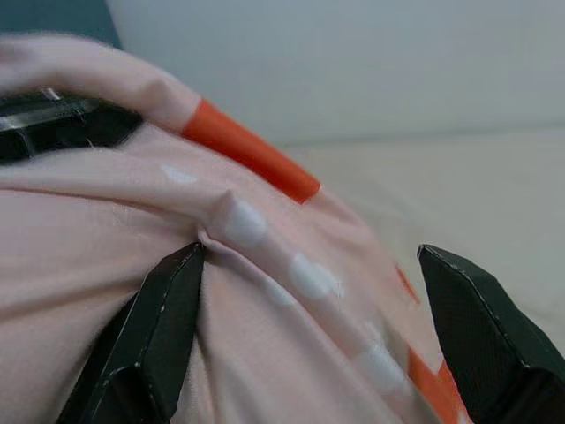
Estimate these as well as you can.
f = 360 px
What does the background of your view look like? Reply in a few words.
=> plain, blurry, pale grey and beige surfaces
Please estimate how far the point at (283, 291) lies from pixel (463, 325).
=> 4.6 cm.
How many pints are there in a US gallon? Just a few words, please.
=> eight pints
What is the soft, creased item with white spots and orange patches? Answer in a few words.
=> a piece of pink fabric
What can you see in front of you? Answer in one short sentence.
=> I can see a patterned pink cloth, my dark gripper fingers, a black object at the left edge, and a pale background.
